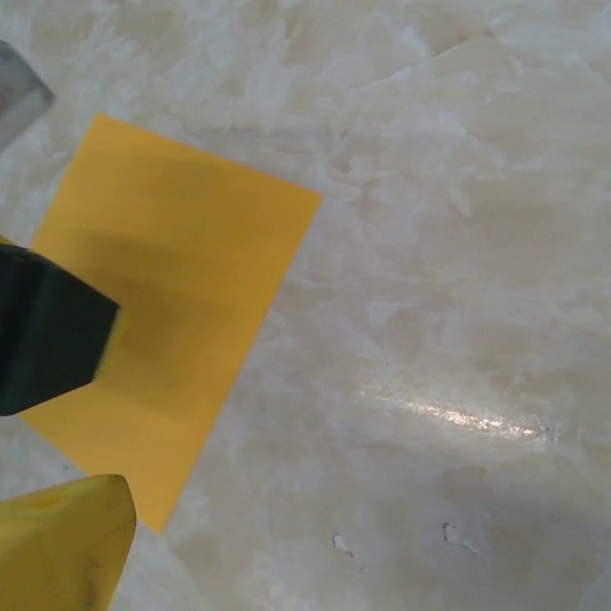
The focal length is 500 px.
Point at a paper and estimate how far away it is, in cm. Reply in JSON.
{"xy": [186, 234], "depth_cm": 29.0}
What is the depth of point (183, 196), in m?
0.297
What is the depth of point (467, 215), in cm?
23.4
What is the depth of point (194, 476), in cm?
25.7
